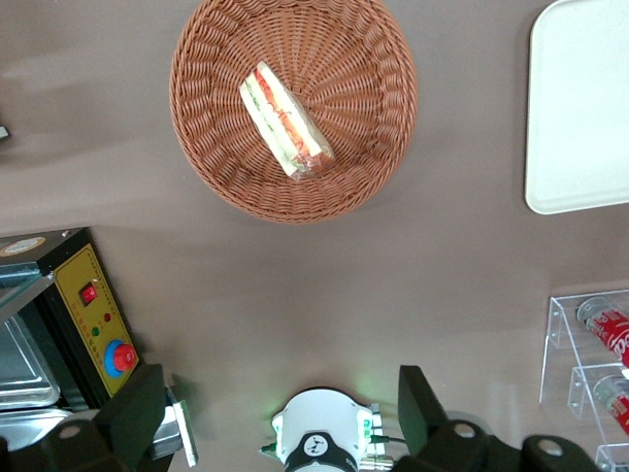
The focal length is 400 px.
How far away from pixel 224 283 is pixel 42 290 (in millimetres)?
244

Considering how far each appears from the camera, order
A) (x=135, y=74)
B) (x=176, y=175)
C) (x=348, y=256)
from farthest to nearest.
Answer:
1. (x=348, y=256)
2. (x=176, y=175)
3. (x=135, y=74)

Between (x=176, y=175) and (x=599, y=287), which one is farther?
(x=599, y=287)

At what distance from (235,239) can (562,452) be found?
0.549m

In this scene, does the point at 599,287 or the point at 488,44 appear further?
the point at 599,287

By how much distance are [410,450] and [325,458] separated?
1.759 ft

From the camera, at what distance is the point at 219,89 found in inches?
20.04

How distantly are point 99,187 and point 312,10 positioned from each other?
38.4 cm

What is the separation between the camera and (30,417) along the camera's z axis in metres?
0.617

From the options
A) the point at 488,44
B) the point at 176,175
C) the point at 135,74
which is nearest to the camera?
the point at 488,44

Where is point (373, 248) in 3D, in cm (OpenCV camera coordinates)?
(8.9, 2.0, 60.6)

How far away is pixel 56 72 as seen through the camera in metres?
0.521

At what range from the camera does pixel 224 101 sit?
1.687 feet

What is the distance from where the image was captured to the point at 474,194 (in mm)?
564

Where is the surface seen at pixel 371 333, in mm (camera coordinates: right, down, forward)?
(96, 164, 670)

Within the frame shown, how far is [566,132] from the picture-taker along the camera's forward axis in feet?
1.718

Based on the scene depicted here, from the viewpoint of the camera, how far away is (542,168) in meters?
0.544

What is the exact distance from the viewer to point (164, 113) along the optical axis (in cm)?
53.7

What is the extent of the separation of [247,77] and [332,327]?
0.407 metres

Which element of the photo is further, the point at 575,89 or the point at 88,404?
the point at 88,404

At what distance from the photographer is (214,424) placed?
0.776 m

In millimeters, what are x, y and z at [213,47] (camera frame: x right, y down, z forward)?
(-121, -226, 482)

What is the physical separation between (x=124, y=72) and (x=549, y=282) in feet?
2.233
